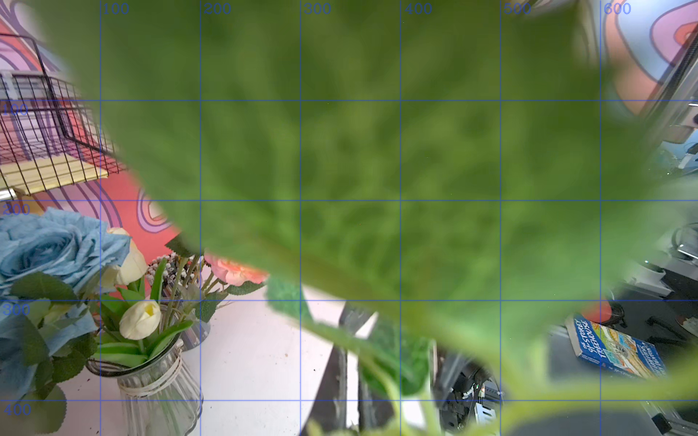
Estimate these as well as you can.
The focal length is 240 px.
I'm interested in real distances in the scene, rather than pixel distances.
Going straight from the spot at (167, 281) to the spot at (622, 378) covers 103.1 centimetres.
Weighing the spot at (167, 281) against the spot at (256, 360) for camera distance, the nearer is the spot at (167, 281).
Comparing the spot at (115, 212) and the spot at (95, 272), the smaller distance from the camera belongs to the spot at (95, 272).
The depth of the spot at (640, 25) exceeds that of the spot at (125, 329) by 22.0 centimetres.
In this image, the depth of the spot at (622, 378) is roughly 61.5 centimetres.
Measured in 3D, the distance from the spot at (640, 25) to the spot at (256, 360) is 97.8 centimetres.
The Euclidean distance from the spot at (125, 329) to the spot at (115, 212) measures 42.7 centimetres.
